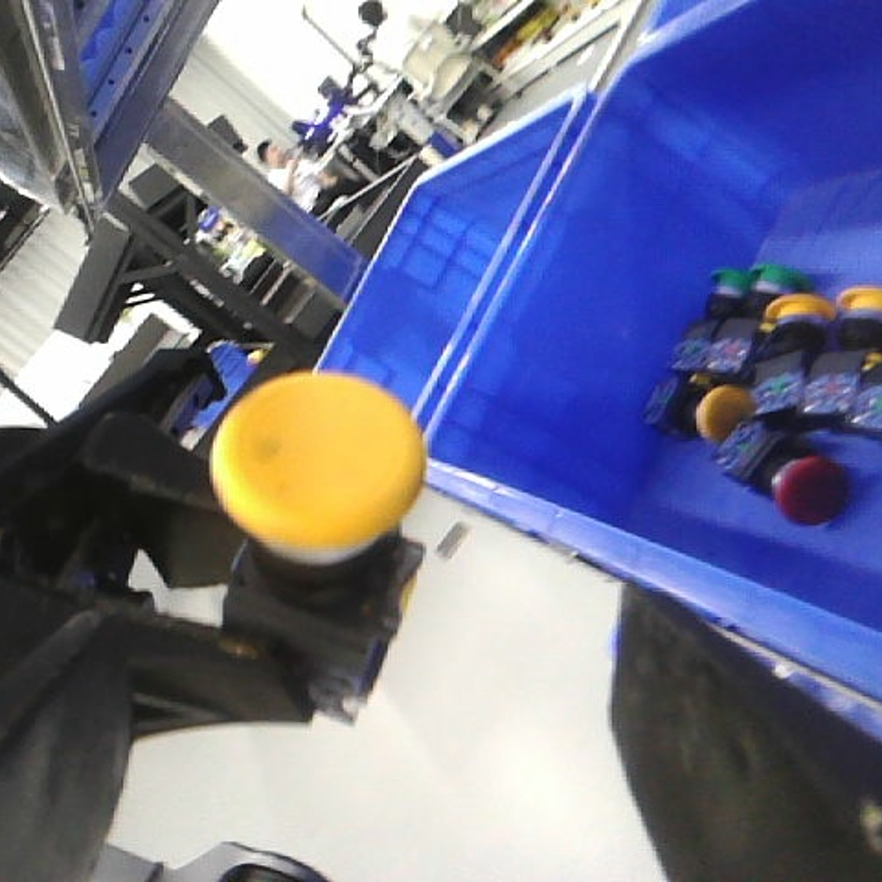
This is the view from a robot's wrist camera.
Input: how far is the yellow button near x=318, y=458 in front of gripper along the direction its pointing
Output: 4.7 cm along the approach axis.
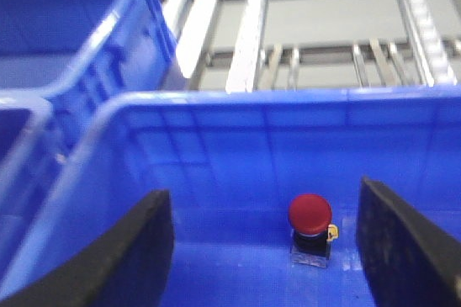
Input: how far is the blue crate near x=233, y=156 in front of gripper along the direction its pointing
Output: 25.6 cm along the approach axis.
